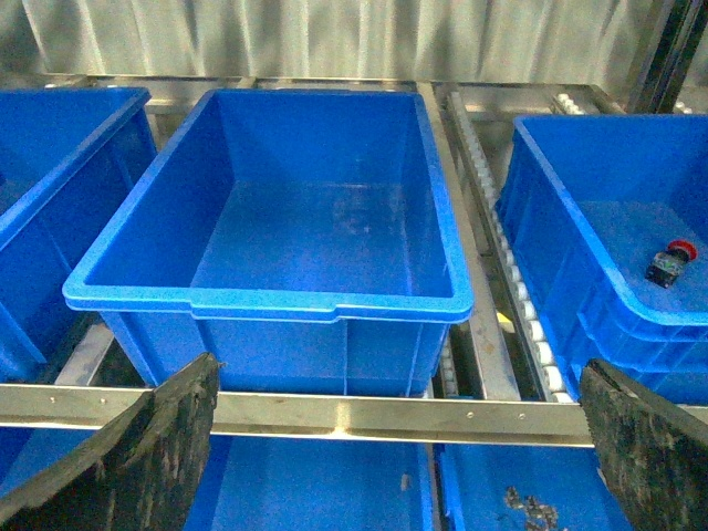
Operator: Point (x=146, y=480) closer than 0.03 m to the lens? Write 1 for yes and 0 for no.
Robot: 0
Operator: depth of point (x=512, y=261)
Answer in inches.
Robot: 25.2
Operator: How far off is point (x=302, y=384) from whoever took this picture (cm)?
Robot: 46.9
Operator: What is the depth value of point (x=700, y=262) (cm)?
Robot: 68.3
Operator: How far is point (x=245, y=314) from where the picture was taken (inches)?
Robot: 14.5
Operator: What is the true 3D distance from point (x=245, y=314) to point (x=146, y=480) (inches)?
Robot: 11.8
